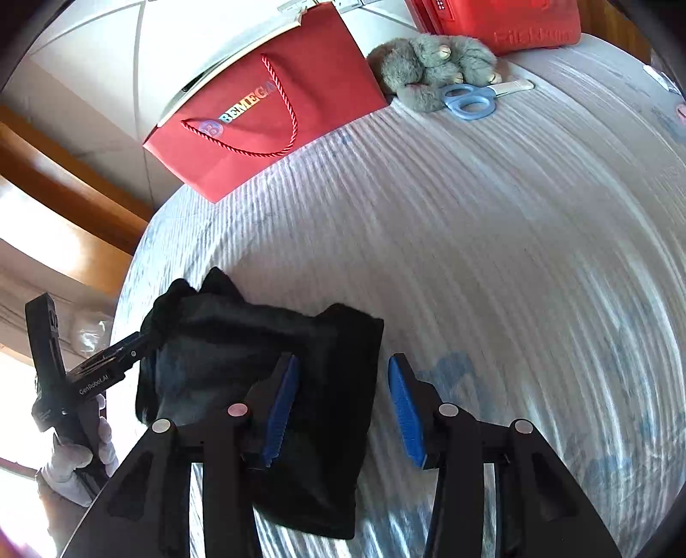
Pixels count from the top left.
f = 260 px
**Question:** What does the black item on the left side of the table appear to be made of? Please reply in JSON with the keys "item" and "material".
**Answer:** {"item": "black item", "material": "fabric"}

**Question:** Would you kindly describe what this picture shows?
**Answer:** A black gripper reaches over a covered table where another gripper, held by a gloved hand, grasps a dark piece of cloth, with a red bag, a grey plush toy and blue-handled scissors farther back.

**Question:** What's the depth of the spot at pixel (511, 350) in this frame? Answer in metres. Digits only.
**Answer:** 0.128

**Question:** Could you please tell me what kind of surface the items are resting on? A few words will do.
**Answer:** A table with a shiny, wrinkled covering

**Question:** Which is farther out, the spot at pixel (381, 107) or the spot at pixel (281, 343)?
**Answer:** spot at pixel (381, 107)

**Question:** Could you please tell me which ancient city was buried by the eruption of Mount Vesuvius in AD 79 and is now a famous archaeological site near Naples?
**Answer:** The city was Pompeii.

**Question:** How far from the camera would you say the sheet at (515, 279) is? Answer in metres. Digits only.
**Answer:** 0.141

